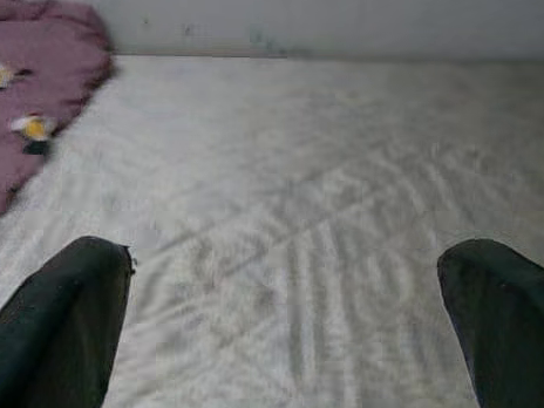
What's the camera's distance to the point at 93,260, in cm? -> 8.2
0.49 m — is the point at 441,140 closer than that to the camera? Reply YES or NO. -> NO
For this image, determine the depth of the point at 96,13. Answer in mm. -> 1274
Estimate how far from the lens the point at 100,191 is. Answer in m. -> 0.780
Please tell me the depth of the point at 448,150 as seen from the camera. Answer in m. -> 0.931
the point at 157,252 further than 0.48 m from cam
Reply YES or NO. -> YES
